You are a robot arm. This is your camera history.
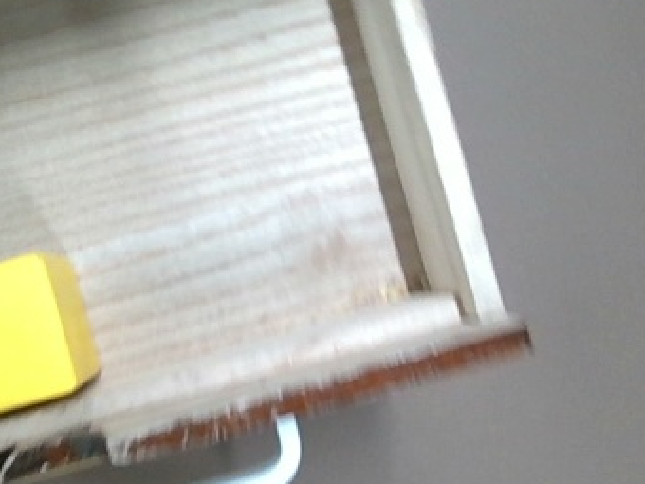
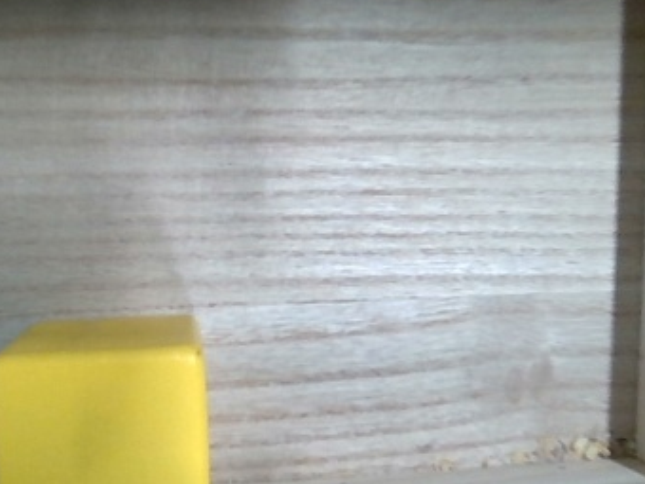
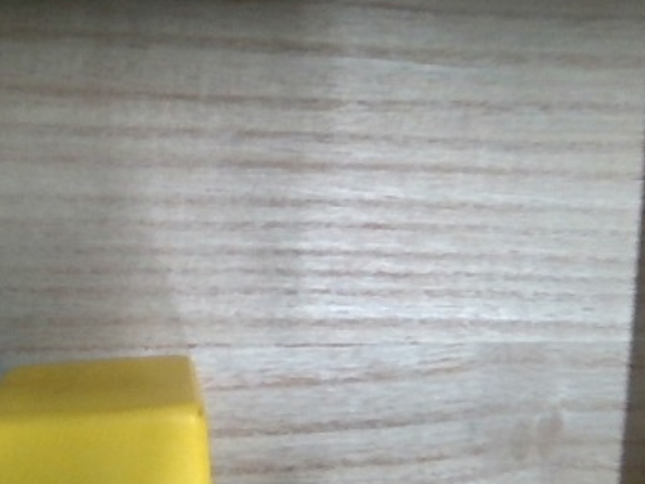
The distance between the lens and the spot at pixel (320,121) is 0.20 m.
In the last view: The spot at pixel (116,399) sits 0.15 m from the camera.
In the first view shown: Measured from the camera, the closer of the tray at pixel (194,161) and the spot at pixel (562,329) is the tray at pixel (194,161).
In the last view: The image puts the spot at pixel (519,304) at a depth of 0.21 m.
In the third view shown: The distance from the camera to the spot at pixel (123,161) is 0.18 m.
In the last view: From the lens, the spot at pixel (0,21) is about 0.18 m away.
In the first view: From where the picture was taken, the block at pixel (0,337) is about 0.24 m away.
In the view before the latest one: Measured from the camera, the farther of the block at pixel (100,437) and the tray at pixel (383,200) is the tray.
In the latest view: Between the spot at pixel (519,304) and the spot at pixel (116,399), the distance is 0.12 m.
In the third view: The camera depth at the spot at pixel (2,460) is 0.13 m.
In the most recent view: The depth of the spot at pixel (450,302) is 0.21 m.
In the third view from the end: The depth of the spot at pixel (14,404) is 0.24 m.
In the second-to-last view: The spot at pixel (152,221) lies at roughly 0.21 m from the camera.
